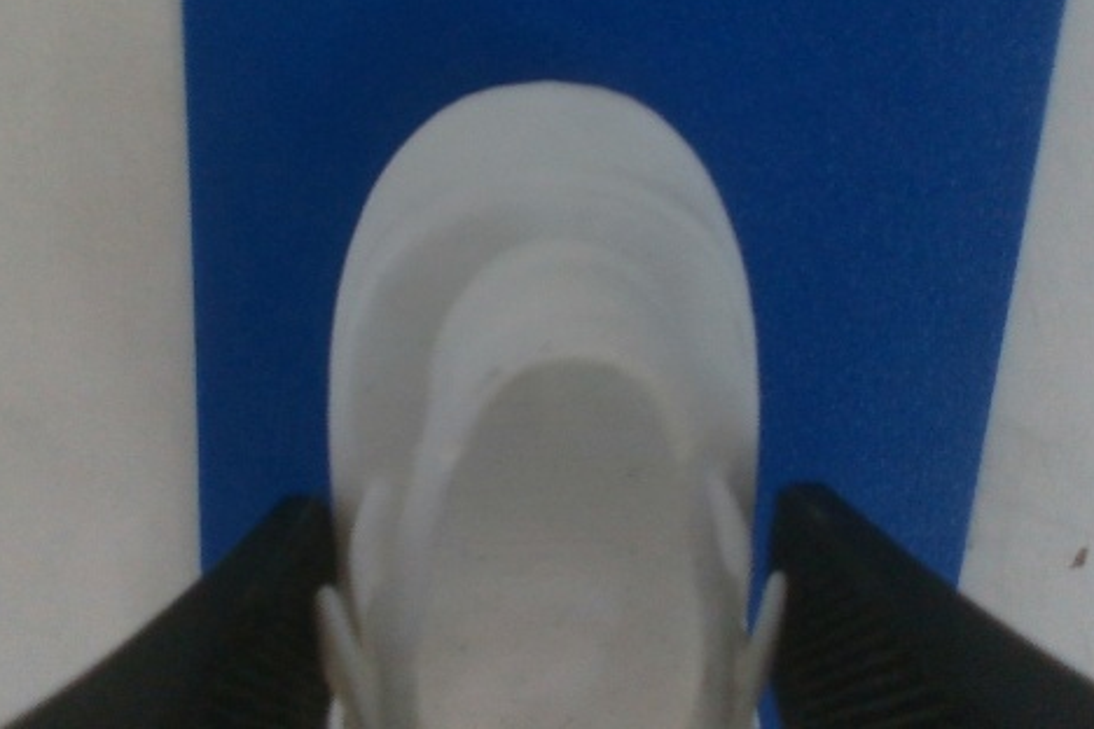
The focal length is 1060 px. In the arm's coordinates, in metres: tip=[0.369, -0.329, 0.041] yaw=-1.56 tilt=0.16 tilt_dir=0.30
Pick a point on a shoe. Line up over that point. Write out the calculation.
Shoe: pixel (552, 356)
Going straight down, the gripper lands at: (561, 567)
Error right in the image ≈ 0.000 m
Error up in the image ≈ 0.027 m
Image right, in the arm's axes = (cos(yaw), sin(yaw)) = (cos(-1.56), sin(-1.56)) = (0.011, -1.000)
Image up, in the arm's axes = (-sin(yaw), cos(yaw)) = (1.000, 0.011)
Move = error right × image right + error up × image up = 0.000 × (0.011, -1.000) + 0.027 × (1.000, 0.011) = (0.027, 0.000) m
Goal = tip + move = (0.369, -0.329) + (0.027, 0.000) = (0.396, -0.329) m
Length of the move = √(0.027² + 0.000²) = 0.027 m
Already lined up (within 0.02 m)? 0.027 ≥ 0.02, so no
